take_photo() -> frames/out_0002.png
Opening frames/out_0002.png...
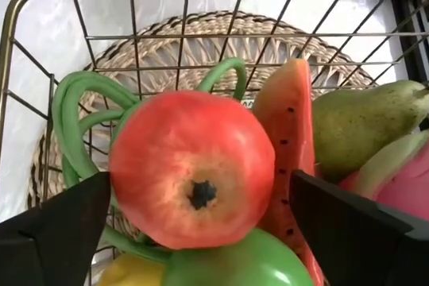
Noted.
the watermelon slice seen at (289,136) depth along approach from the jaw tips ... 0.039 meters
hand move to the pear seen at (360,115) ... right by 0.102 meters; up by 0.014 meters; forward by 0.060 meters
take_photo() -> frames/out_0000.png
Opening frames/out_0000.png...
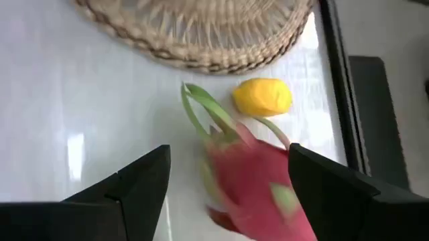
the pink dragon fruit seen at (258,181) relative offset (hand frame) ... right by 0.025 meters; down by 0.052 meters; forward by 0.049 meters
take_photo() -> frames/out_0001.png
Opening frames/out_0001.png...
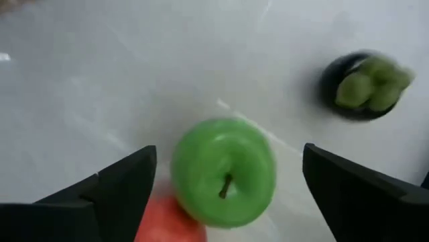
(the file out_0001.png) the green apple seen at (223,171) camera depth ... 0.142 meters
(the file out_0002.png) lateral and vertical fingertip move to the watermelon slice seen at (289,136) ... right by 0.049 meters; up by 0.008 meters
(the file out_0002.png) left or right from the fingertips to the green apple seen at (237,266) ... right
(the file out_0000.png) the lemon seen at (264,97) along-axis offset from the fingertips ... 0.126 meters
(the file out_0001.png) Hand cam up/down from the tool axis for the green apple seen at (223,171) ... down
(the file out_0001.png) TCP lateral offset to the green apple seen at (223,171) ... left by 0.004 meters
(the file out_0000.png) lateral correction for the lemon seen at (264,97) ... right
